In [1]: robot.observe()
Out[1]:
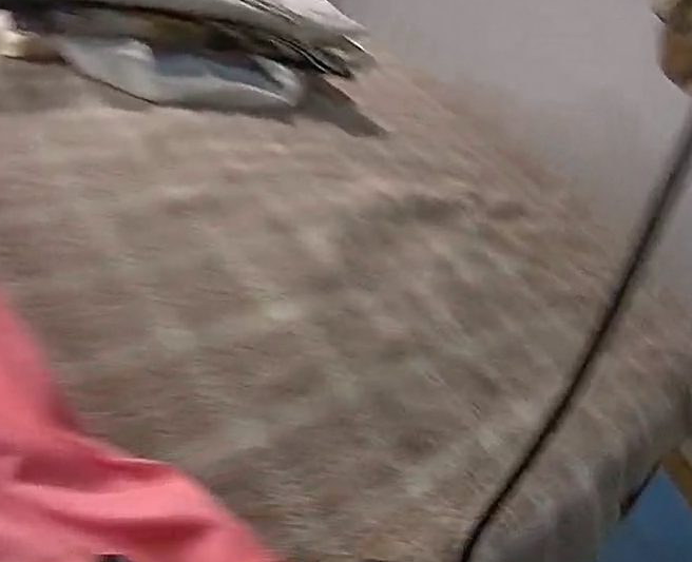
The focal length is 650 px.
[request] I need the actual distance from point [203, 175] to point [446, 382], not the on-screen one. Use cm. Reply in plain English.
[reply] The Euclidean distance from point [203, 175] to point [446, 382] measures 15.1 centimeters.
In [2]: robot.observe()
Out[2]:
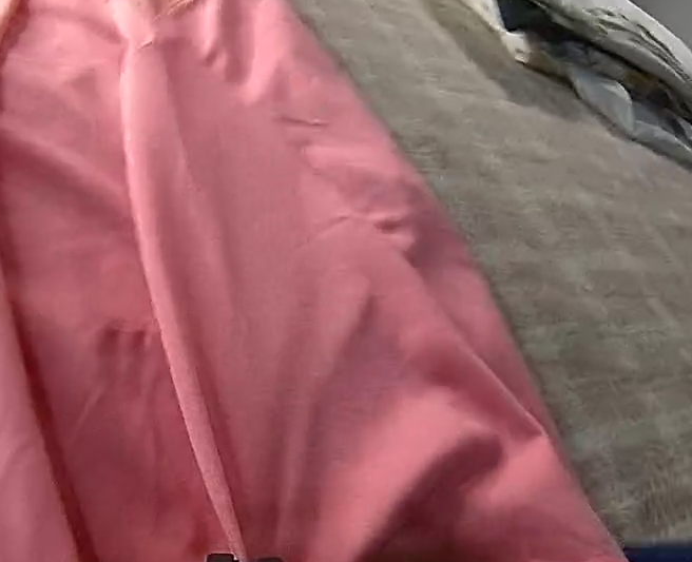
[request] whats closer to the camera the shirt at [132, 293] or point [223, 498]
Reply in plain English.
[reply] Comparing how far the shirt at [132, 293] and point [223, 498] are from the camera, the nearer is point [223, 498].
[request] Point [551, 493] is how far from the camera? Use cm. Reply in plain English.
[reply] The depth of point [551, 493] is 15.2 centimeters.
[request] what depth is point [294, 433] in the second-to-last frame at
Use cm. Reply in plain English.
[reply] The distance between the lens and point [294, 433] in the second-to-last frame is 20.7 centimeters.
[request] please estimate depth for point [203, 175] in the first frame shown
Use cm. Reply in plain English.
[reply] Point [203, 175] in the first frame shown lies at roughly 30.8 centimeters from the camera.
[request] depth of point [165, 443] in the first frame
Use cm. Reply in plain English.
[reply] The camera's distance to point [165, 443] in the first frame comes out to 18.3 centimeters.
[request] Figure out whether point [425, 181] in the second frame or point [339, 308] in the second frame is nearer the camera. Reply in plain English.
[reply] From the camera's viewpoint, the closer of point [339, 308] in the second frame and point [425, 181] in the second frame is point [339, 308] in the second frame.
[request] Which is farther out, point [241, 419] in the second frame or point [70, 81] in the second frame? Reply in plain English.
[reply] Seen from the camera, of point [241, 419] in the second frame and point [70, 81] in the second frame the further one is point [70, 81] in the second frame.
